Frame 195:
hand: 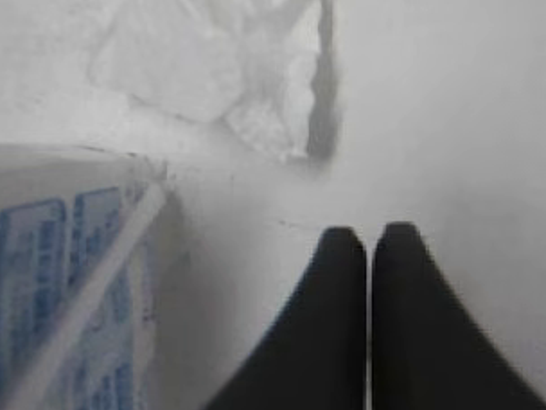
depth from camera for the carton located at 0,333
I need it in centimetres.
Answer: Close to 11.6 cm.
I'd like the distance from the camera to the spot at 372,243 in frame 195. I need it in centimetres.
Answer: Roughly 18.5 cm.
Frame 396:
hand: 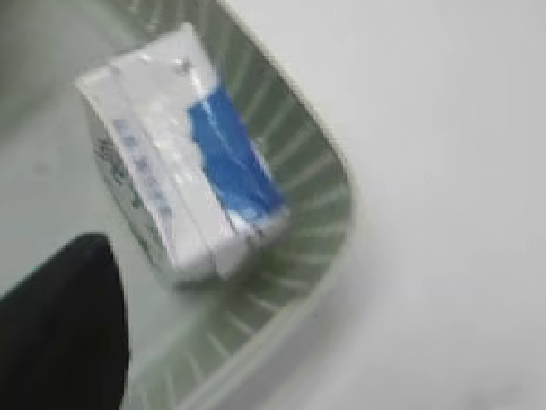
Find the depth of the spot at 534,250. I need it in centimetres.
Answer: Looks like 39.0 cm.
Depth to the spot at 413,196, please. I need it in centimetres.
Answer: 39.2 cm from the camera.
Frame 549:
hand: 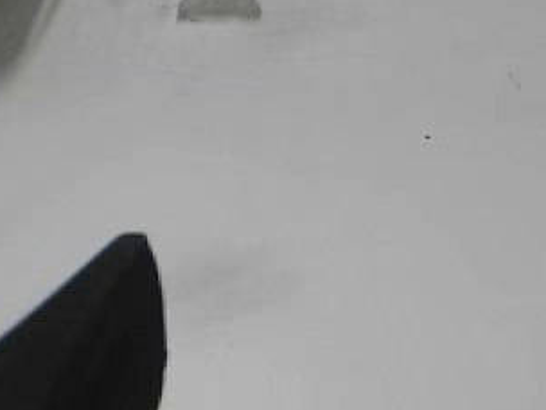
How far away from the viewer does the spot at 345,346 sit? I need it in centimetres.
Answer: About 35.0 cm.
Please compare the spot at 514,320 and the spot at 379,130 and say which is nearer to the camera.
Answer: the spot at 514,320
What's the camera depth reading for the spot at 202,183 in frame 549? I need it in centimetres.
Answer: The depth is 40.4 cm.
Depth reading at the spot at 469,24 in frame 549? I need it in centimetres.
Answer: Approximately 43.2 cm.
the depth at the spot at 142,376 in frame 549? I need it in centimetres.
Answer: It's about 11.6 cm away.
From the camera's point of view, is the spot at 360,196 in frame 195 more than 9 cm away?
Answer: yes
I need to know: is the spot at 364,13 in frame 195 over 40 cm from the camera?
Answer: no
